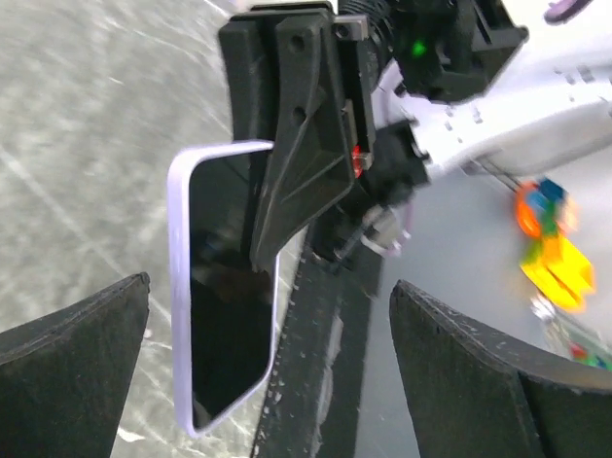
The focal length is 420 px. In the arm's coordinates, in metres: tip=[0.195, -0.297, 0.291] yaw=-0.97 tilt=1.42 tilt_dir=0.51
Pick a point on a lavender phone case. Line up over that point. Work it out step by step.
Lavender phone case: pixel (179, 292)
Where the gripper would land: (205, 329)
Gap right in the picture ~ -0.018 m
Gap up in the picture ~ 0.010 m
Picture right, in the arm's axes = (cos(yaw), sin(yaw)) = (cos(-0.97), sin(-0.97)) = (0.565, -0.825)
Picture up, in the arm's axes = (-sin(yaw), cos(yaw)) = (0.825, 0.565)
Move = gap right * picture right + gap up * picture up = -0.018 * (0.565, -0.825) + 0.010 * (0.825, 0.565) = (-0.002, 0.020) m
Goal = tip + move = (0.195, -0.297) + (-0.002, 0.020) = (0.193, -0.277) m
Length of the move = sqrt((-0.002)**2 + 0.020**2) = 0.02010 m
Already lined up (within 0.02 m)? 0.02010 >= 0.02, so no
